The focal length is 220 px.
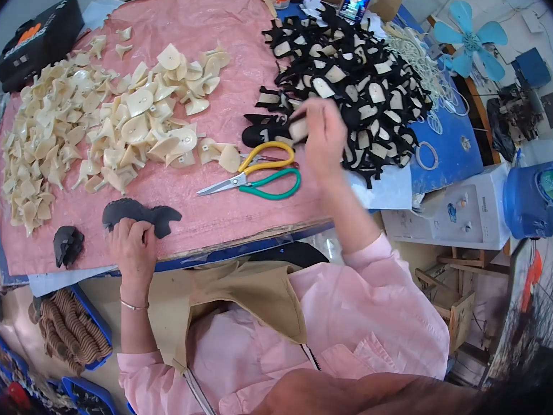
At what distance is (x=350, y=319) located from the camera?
0.741 ft

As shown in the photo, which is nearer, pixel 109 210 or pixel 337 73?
pixel 109 210

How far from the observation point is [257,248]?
0.493 m

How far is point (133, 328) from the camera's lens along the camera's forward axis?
0.885 feet

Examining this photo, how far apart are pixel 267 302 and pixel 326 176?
0.632 feet

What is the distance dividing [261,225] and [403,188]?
346 millimetres

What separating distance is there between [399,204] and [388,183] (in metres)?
0.059

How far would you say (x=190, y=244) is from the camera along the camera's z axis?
1.261 ft

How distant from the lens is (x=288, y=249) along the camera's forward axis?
1.669 ft

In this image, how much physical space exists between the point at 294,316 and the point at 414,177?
17.82 inches

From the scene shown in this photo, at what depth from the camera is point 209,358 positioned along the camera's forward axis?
212mm

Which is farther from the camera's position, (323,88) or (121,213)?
(323,88)

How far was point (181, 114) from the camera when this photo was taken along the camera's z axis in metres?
0.391

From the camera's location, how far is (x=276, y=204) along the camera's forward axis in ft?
1.360

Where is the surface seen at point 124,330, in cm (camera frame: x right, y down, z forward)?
(-26.3, 21.3, 26.8)

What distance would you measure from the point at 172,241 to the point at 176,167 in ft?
0.458

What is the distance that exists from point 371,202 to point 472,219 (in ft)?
1.692

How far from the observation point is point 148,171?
378 millimetres

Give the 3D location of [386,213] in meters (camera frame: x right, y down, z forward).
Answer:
(0.592, 0.034, 1.079)

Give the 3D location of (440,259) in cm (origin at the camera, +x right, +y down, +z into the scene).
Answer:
(119.4, 37.9, 123.7)
